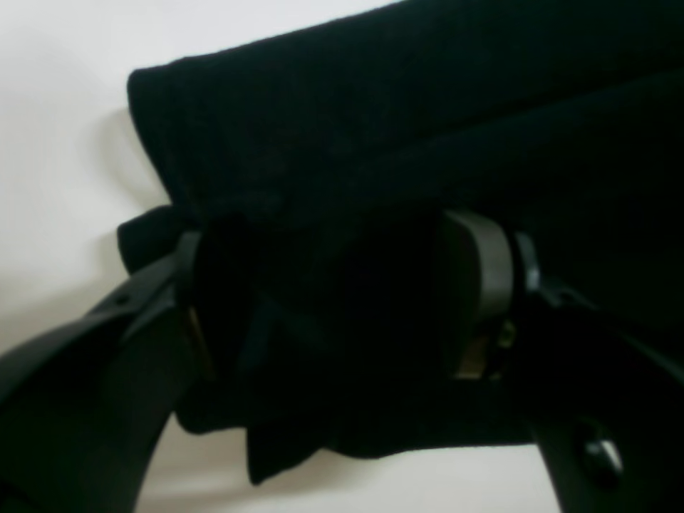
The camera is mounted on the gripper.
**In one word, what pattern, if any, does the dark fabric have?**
Plain

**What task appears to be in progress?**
Handling or folding dark fabric

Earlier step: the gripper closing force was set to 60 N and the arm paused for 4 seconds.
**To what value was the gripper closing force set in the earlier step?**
The gripper closing force was set to 60 N.

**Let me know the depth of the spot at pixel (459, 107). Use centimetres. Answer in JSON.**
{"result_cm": 11.2}

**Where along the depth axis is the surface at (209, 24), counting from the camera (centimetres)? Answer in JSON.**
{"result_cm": 12.0}

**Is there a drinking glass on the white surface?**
No, there is not.

